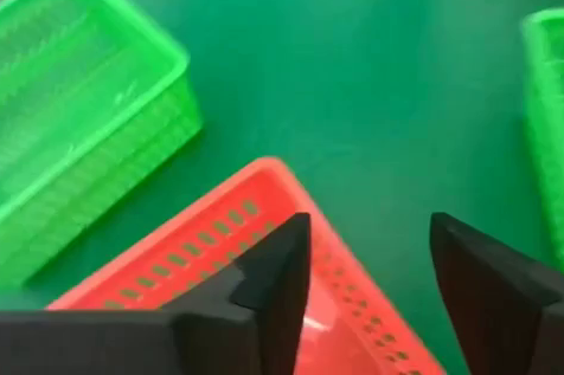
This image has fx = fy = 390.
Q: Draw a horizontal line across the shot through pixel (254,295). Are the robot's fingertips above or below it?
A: above
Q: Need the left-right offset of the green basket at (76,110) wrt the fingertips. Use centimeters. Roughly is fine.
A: left 17 cm
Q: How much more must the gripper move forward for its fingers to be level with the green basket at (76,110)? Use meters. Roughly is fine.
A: approximately 0.14 m
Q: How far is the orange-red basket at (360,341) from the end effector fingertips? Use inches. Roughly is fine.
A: approximately 3 in
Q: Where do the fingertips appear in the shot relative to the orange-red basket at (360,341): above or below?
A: above
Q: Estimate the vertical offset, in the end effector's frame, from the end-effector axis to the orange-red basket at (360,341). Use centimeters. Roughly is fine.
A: down 8 cm
